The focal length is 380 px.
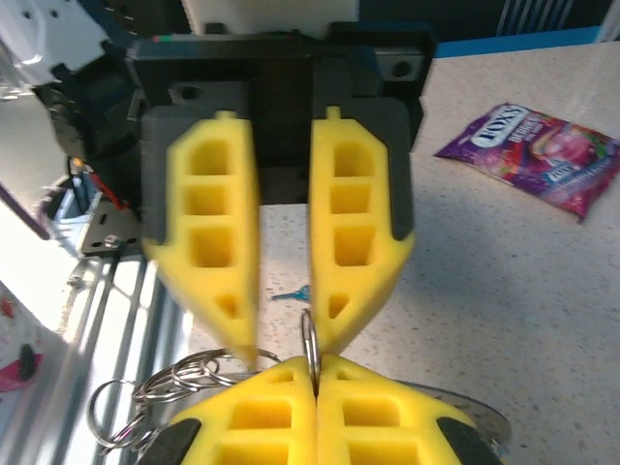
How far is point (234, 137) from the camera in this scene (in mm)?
101

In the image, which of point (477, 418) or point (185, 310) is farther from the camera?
point (185, 310)

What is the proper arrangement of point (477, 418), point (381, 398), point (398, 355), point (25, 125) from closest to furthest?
point (381, 398)
point (477, 418)
point (398, 355)
point (25, 125)

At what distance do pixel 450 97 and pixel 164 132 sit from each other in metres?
0.52

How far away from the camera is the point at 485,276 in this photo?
0.34 meters

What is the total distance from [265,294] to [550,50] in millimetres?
612

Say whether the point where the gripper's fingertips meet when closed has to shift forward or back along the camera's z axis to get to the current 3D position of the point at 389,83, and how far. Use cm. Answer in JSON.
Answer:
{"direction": "forward", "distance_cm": 3.9}

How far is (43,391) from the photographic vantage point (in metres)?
0.29

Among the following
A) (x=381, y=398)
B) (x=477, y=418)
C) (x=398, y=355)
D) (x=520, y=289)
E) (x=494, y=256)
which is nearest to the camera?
(x=381, y=398)

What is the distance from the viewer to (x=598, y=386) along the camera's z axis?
0.27 m

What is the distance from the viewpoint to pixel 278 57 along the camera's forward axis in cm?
10.8

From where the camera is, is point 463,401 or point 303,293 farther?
point 303,293

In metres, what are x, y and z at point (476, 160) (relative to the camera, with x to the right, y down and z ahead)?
(0.181, -0.084, 0.416)

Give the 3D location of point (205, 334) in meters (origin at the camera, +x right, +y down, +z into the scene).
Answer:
(-0.088, 0.082, 0.314)

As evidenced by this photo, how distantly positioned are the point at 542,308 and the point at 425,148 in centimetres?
22.7

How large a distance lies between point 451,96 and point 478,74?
0.262ft

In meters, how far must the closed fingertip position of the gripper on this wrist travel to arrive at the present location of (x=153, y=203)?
0.06

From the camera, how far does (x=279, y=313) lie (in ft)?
1.06

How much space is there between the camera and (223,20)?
122 millimetres

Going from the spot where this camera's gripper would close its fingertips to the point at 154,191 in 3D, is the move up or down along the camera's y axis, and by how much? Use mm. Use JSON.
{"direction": "up", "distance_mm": 46}

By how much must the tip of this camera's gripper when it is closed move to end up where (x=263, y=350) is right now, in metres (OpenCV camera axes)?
(-0.037, 0.050, 0.187)

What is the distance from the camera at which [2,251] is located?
387 mm

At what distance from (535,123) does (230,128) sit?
1.422ft

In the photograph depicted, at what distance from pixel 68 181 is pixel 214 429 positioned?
0.49 metres

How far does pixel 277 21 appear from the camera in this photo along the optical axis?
4.88 inches

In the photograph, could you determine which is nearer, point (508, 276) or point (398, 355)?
point (398, 355)

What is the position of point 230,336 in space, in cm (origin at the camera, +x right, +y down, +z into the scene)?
(-1.9, 2.3, 8.8)
